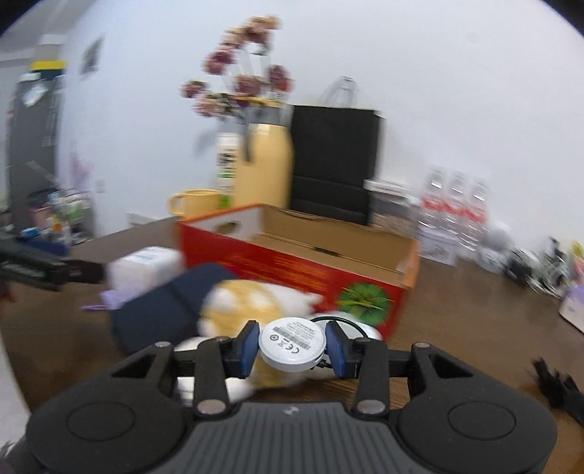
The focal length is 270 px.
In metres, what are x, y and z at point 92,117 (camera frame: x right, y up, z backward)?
(-1.359, 0.987, -1.263)

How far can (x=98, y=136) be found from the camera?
1268 millimetres

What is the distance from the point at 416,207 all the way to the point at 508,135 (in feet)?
1.22

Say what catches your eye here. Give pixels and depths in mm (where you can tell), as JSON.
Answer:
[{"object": "open red cardboard box", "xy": [310, 265], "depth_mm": 293}, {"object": "thin black cable", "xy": [355, 325]}, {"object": "wooden table", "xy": [474, 321], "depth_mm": 337}, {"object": "yellow-and-white plush toy", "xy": [252, 298], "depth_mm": 209}, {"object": "white round puck", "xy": [292, 348], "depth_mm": 119}, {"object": "dark blue pouch", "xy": [164, 310], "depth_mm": 227}]

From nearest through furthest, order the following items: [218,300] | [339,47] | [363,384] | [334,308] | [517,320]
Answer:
1. [363,384]
2. [218,300]
3. [334,308]
4. [517,320]
5. [339,47]

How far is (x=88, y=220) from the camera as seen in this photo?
1485 mm

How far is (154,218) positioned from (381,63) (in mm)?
1156

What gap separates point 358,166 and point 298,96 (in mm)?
336

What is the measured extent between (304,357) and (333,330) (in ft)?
0.06

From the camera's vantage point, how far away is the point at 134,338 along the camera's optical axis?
199 mm

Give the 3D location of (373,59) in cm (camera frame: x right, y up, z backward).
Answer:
(23.2, 58.5, -59.0)

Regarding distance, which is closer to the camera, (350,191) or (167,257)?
(167,257)

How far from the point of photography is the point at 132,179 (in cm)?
119.5

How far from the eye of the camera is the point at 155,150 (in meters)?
1.07

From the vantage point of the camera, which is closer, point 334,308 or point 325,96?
point 334,308

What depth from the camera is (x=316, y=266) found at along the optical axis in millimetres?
290

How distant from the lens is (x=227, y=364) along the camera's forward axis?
8.9 centimetres

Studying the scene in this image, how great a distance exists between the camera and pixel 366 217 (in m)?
0.65
